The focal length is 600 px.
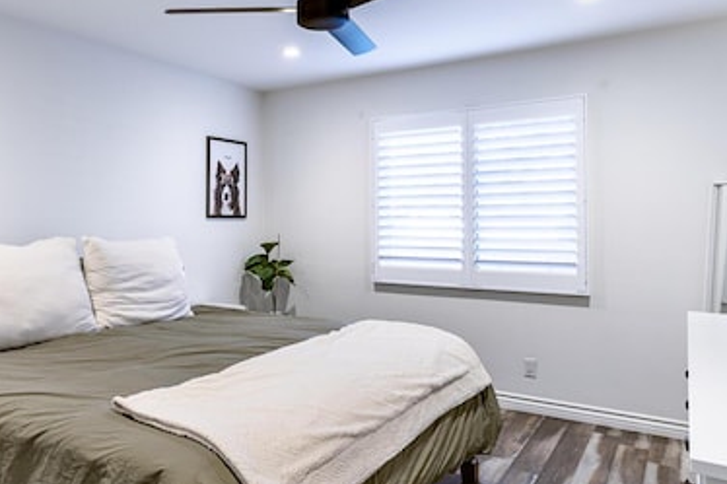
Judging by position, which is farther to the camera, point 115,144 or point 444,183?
point 444,183

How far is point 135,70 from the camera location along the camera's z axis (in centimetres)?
386

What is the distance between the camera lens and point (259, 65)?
4252 millimetres

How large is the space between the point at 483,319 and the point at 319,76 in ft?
7.21

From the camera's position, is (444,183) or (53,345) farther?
(444,183)

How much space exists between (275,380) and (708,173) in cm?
299

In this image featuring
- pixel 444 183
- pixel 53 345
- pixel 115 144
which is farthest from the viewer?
pixel 444 183

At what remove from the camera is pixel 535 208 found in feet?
13.7

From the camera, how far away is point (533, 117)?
13.7 feet

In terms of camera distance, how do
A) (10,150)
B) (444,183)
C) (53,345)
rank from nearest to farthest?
1. (53,345)
2. (10,150)
3. (444,183)

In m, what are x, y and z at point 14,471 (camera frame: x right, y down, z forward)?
(-1.05, 0.69, 1.65)

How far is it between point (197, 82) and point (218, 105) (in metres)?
0.29

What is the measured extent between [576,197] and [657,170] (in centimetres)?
46

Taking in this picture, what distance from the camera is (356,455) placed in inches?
74.1

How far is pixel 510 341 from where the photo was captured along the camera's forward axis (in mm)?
4312

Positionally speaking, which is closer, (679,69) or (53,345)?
(53,345)

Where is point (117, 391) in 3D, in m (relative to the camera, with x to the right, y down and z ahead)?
(-0.85, 0.52, 1.95)

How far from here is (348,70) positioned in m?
4.53

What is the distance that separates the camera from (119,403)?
173 cm

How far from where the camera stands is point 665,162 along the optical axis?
3905mm

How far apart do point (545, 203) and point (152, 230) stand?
2659 millimetres

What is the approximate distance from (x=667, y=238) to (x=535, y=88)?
1226 mm

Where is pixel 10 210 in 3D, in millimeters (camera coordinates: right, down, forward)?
(-1985, -176, 3075)
